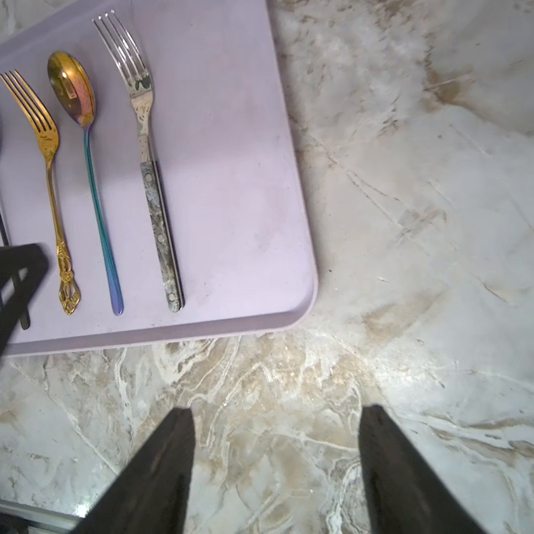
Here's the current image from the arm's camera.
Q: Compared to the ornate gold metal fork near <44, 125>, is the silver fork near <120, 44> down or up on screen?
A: up
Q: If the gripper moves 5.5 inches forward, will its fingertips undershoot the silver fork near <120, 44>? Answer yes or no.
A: yes
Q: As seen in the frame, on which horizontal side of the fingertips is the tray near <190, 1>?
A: left
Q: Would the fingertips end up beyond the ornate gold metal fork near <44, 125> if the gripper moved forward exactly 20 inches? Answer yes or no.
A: yes
